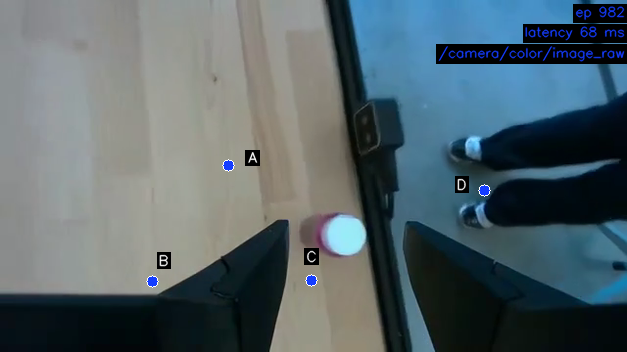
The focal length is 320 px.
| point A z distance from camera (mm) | 301 |
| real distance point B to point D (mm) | 1334 |
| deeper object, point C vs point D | point D |
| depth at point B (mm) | 272 |
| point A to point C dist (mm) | 134 |
